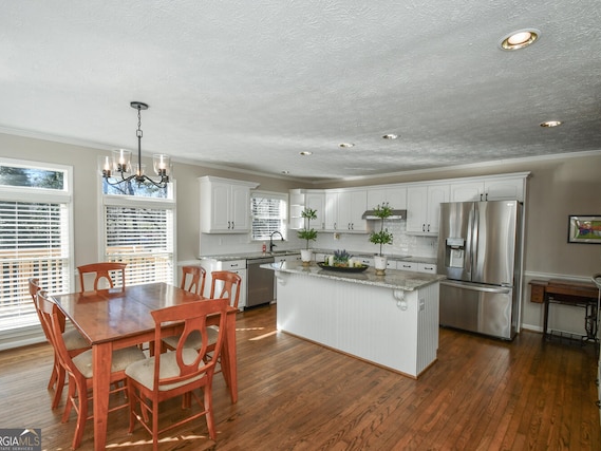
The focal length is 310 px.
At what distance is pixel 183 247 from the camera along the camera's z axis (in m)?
5.23

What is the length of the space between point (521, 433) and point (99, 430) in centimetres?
297

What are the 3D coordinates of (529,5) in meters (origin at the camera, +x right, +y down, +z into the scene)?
(1.03, -0.98, 1.37)

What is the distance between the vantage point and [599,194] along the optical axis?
402 cm

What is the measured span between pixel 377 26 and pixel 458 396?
300cm

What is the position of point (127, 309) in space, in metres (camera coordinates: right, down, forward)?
(-1.46, 0.71, 2.71)

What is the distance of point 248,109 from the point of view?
9.17ft

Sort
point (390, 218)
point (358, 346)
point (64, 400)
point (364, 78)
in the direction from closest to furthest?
point (364, 78), point (64, 400), point (358, 346), point (390, 218)

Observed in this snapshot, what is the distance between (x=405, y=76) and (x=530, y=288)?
154 inches

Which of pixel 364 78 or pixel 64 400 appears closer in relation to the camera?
pixel 364 78

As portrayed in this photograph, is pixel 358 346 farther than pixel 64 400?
Yes

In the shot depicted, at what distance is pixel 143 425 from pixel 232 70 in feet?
8.16

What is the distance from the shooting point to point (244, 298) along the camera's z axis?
5.47m

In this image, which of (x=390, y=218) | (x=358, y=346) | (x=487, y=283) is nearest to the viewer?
(x=358, y=346)

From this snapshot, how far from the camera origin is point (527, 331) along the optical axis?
4.51m

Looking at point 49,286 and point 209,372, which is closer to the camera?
point 209,372

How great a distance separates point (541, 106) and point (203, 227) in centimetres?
476

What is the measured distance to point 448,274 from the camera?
15.1ft

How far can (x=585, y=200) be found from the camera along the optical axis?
13.5 feet

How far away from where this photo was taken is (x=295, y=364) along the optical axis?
3.43m

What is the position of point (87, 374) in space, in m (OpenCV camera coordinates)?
(-1.47, 1.03, 2.23)

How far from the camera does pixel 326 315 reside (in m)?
3.85

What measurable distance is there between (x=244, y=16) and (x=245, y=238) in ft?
16.0
